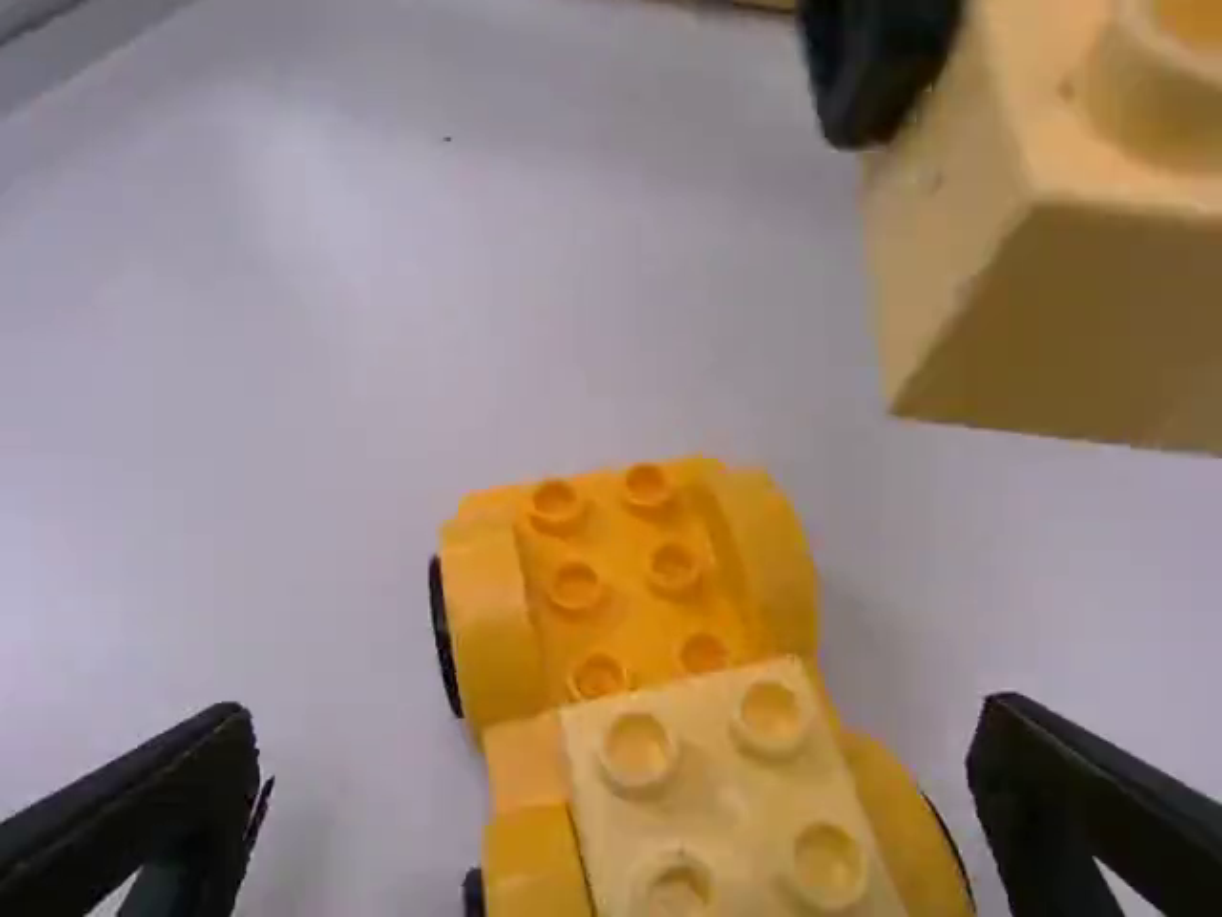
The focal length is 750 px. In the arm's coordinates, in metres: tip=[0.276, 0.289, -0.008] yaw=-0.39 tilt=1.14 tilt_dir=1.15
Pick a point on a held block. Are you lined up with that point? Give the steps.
Held block: at (1068, 304)
Where the gripper would land if lowered straight down: (618, 742)
Error right in the picture ~ 0.022 m
Error up in the picture ~ 0.000 m
Picture right, in the arm's axes = (cos(yaw), sin(yaw)) = (cos(-0.39), sin(-0.39)) = (0.925, -0.380)
Picture up, in the arm's axes = (-sin(yaw), cos(yaw)) = (0.380, 0.925)
Move = error right * picture right + error up * picture up = 0.022 * (0.925, -0.380) + 0.000 * (0.380, 0.925) = (0.020, -0.008) m
New position = tip + move = (0.276, 0.289) + (0.020, -0.008) = (0.296, 0.281) m
Distance to move = sqrt(0.020**2 + (-0.008)**2) = 0.022 m
Lined up (within 0.02 m)? 0.022 >= 0.02, so no
